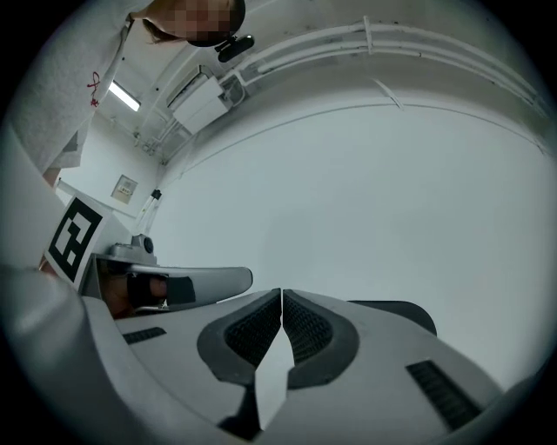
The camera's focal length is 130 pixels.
* **point x=318, y=188 z-depth:** 0.554 meters.
* **point x=245, y=156 z-depth:** 0.890 meters.
* **point x=378, y=254 z-depth:** 0.371 meters.
* **point x=345, y=283 z-depth:** 0.381 meters.
